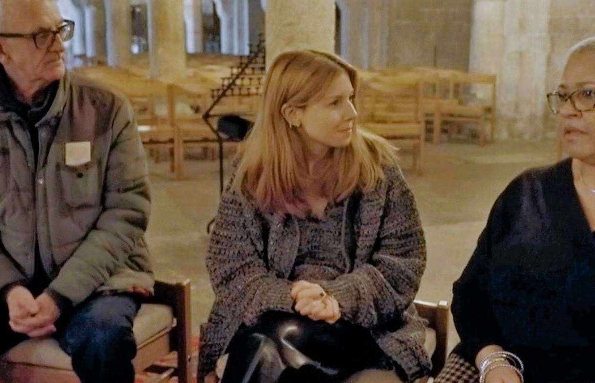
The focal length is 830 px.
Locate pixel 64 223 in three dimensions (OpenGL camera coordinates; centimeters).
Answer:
(-61, -8, -217)

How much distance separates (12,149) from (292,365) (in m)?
0.95

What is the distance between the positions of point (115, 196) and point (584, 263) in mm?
1223

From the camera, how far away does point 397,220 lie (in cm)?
203

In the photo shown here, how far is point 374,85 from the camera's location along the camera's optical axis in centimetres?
770

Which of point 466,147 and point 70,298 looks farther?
point 466,147

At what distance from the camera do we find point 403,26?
36.5 ft

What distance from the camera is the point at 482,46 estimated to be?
9920 mm

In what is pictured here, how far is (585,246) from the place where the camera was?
1661mm

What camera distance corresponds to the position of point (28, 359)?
79.9 inches

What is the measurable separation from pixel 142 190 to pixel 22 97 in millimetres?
397

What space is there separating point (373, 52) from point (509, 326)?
9.92m

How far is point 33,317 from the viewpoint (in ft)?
6.66

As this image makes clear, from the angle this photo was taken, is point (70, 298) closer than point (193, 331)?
Yes

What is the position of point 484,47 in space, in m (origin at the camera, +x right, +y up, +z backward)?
(2.26, 1.73, -9.92)

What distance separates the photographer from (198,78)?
29.8 ft

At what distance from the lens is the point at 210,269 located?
6.77ft

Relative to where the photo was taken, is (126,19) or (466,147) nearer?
(466,147)

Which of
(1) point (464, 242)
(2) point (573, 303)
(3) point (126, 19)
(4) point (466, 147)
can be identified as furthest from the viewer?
(3) point (126, 19)

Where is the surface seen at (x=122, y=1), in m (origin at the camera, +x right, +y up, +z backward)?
(-3.06, 3.32, -14.57)

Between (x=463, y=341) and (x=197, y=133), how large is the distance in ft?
17.3

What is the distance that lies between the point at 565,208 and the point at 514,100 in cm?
850

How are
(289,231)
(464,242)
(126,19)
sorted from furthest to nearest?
1. (126,19)
2. (464,242)
3. (289,231)
